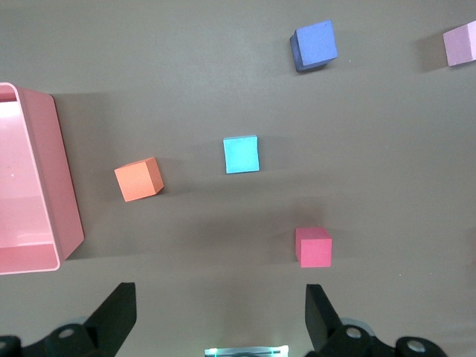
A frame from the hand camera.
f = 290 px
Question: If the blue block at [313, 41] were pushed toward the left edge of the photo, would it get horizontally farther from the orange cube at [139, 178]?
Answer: No

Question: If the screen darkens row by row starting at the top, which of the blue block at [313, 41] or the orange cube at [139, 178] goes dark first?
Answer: The blue block

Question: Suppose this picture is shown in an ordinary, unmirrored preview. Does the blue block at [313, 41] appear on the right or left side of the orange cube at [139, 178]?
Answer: Right

